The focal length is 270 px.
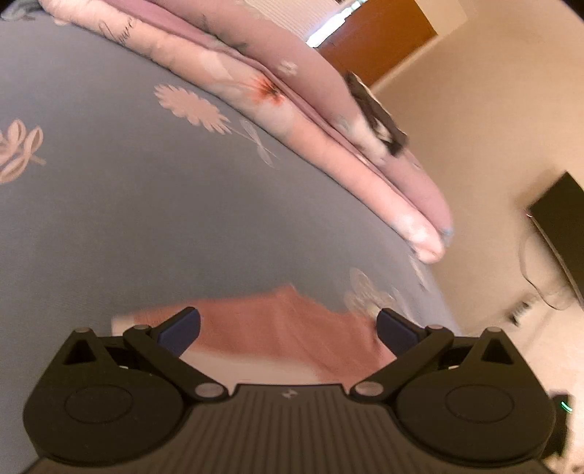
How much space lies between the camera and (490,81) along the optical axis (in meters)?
1.470

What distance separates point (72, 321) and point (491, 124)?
7.507 ft

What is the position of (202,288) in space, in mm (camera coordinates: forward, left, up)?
(229, 76, -37)

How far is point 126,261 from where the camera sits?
188mm

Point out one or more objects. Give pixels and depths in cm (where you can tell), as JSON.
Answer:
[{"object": "dark garment", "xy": [376, 113], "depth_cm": 59.2}, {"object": "black TV", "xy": [562, 219]}, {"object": "beige floor", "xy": [493, 233], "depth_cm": 134.7}, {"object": "folded pink floral quilt", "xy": [277, 98], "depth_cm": 51.5}]

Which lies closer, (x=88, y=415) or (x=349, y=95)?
(x=88, y=415)

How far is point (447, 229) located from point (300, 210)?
80.6 centimetres

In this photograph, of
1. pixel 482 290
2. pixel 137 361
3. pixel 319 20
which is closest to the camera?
pixel 137 361

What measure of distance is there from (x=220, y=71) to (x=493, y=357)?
0.571 m

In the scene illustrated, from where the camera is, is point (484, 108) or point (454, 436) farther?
point (484, 108)

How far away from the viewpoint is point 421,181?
0.798m

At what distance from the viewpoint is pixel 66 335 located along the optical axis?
0.399ft

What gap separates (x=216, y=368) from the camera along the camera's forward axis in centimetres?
17.9

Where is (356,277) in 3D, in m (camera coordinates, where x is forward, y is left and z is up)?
(0.465, -0.114, -0.054)

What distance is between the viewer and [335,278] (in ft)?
1.350

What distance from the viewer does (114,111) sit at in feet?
0.851

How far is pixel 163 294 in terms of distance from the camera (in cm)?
19.7

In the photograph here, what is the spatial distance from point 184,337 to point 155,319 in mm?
59
